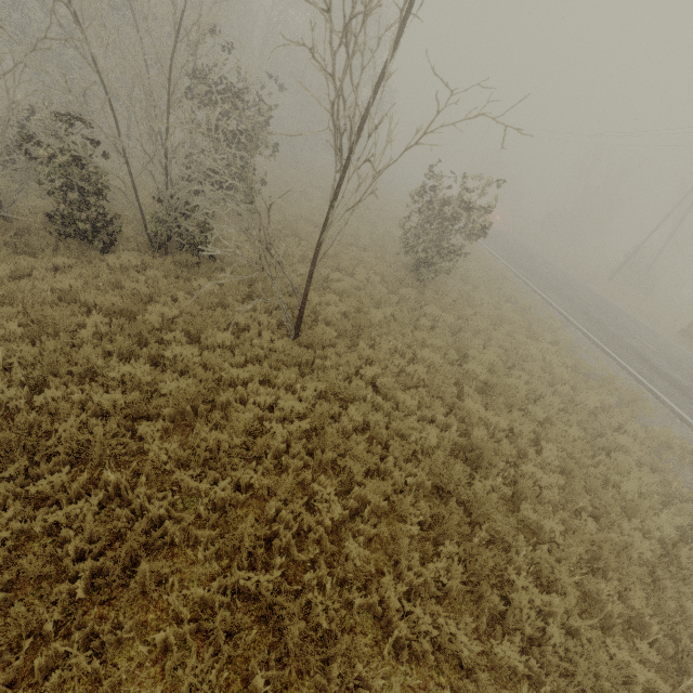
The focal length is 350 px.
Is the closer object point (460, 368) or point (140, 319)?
point (140, 319)

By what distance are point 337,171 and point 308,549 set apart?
23.0 ft

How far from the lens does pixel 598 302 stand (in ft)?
70.7

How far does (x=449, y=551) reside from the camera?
583 centimetres

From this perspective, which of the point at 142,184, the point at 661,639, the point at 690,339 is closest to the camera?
the point at 661,639

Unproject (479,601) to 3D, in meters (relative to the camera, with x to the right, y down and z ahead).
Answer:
(1.99, 3.83, 5.21)

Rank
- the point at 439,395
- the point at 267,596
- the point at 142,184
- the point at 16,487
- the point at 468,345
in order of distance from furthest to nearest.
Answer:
the point at 142,184
the point at 468,345
the point at 439,395
the point at 16,487
the point at 267,596

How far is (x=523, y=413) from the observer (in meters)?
9.21

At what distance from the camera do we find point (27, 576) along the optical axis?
13.1ft

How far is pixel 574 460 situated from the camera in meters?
8.18

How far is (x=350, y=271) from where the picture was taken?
1432cm

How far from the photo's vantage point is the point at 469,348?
1169 centimetres

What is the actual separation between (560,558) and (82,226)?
13.1m

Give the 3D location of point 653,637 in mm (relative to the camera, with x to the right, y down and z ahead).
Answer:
(4758, 4507, 5371)

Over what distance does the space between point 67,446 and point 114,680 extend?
3.11 meters

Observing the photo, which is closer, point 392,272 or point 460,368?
point 460,368

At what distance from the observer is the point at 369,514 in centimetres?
596

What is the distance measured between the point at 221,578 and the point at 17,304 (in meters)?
7.11

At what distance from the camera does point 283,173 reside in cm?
2566

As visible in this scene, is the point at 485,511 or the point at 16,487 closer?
the point at 16,487

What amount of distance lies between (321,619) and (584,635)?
13.4 ft
